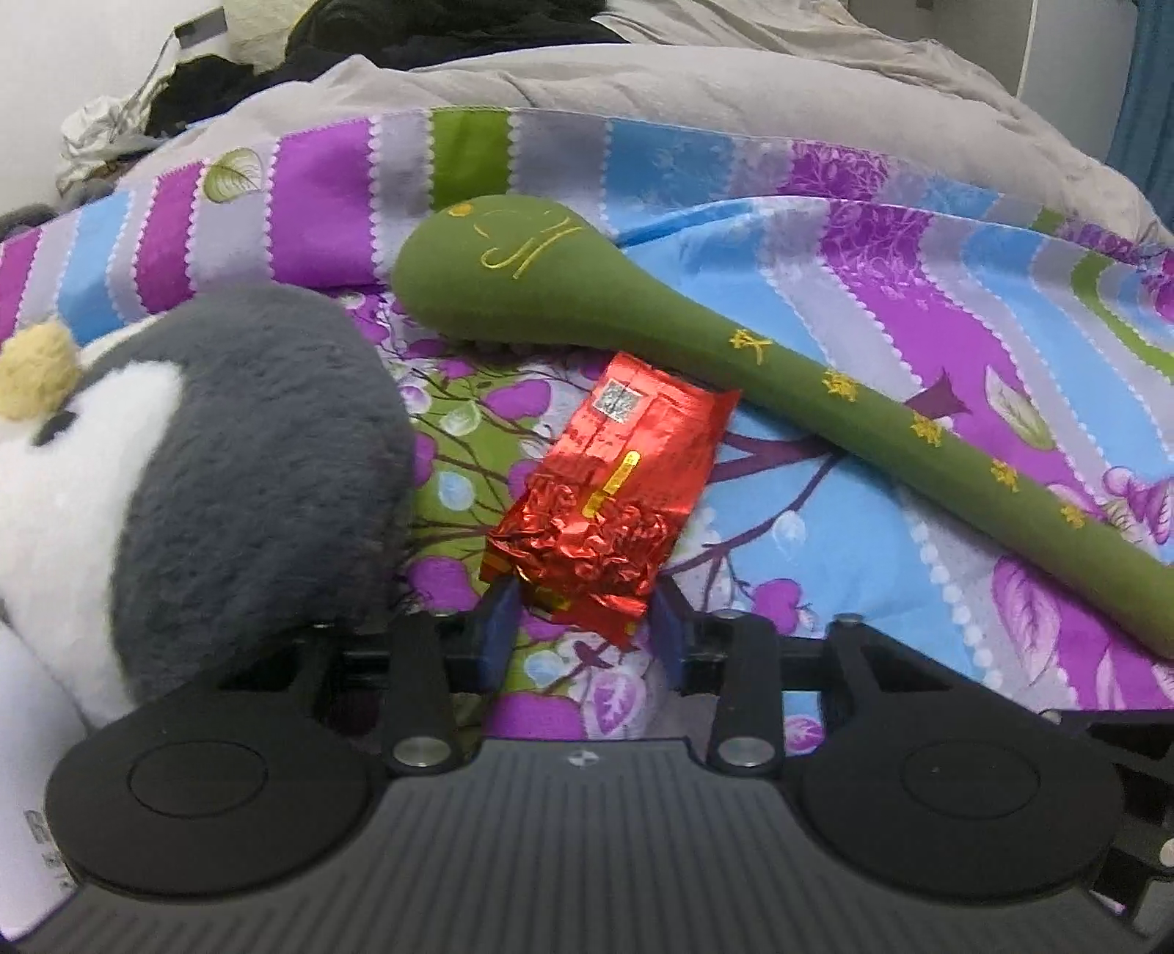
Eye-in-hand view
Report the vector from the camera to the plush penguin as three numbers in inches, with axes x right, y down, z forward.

-2.9, 0.1, 3.7

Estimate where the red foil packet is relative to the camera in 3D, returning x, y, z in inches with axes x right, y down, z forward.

0.3, 0.4, 6.2

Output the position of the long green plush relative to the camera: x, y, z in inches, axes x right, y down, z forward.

2.2, -1.7, 8.0

